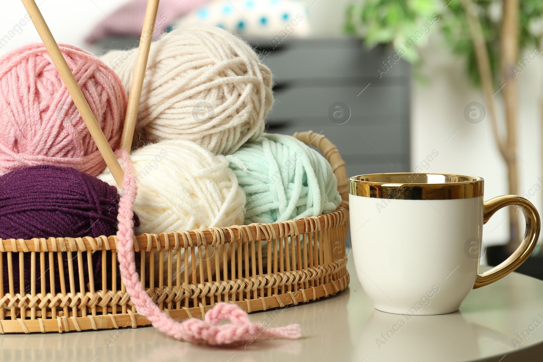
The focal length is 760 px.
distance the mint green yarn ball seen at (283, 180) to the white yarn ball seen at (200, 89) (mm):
90
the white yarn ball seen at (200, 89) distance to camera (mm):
558
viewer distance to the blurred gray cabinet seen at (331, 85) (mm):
1539
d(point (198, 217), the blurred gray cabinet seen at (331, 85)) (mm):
1062
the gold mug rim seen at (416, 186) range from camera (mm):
484
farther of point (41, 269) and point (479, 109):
point (479, 109)
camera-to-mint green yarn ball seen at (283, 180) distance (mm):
554
